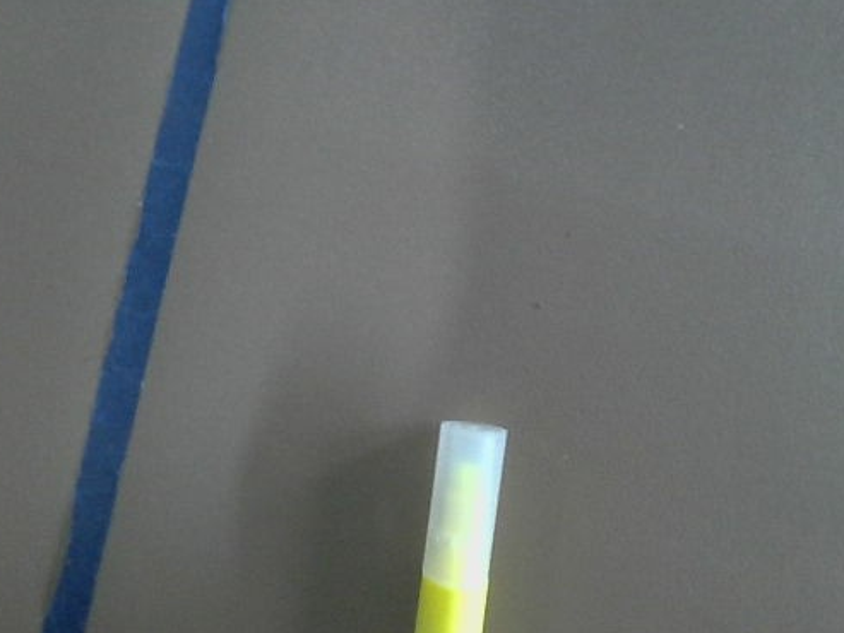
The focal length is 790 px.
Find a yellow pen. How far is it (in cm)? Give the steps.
Position in the image: (473, 447)
Edges: (422, 583), (486, 591)
Size in the image = √((486 - 422)² + (591 - 583)²) = 64 px
Actual size ≈ 1.5 cm
Distance = focal length · actual size / size in the image = 790 · 1.5 / 64 = 18.5 cm
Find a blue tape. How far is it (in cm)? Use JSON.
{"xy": [196, 67], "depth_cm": 18.9}
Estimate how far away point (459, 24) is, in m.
0.191
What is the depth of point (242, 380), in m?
0.190
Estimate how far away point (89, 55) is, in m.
0.188
